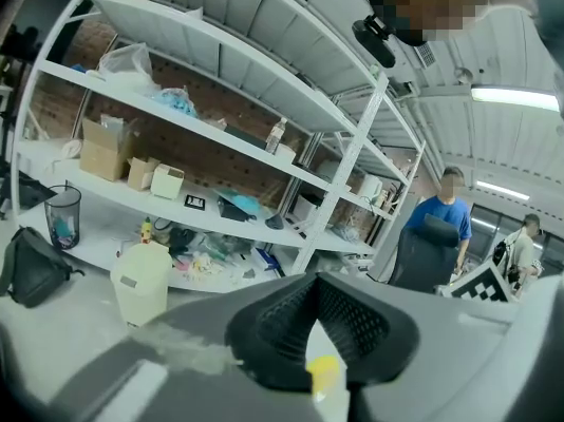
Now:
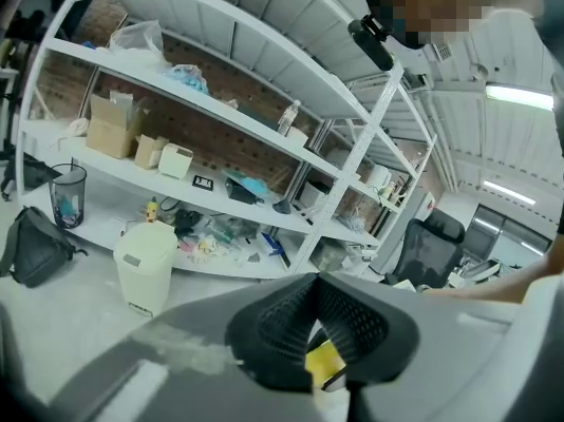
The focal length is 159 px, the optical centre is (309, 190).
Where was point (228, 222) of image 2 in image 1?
[222, 238]
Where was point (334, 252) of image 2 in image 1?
[329, 264]
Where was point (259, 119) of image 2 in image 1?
[247, 139]
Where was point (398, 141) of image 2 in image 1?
[387, 150]
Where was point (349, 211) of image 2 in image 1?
[343, 221]
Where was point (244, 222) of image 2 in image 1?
[238, 238]
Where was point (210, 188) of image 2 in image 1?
[202, 207]
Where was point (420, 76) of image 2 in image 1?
[406, 84]
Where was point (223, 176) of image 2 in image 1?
[215, 195]
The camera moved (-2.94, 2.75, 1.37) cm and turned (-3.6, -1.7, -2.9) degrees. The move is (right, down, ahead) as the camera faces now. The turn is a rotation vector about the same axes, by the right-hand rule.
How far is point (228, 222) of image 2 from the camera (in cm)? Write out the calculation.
In image 1: (222, 238)
Lens distortion: too large to triangulate
Depth ≈ 107.5 cm
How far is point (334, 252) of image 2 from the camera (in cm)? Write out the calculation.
In image 1: (329, 264)
Lens distortion: small
Without the rotation = (329, 264) rotated by (3.6, 1.7, 2.9) degrees = (330, 253)
Disparity in x = 330 − 334 = -4 px, too small to triangulate
Depth ≈ 127.5 cm
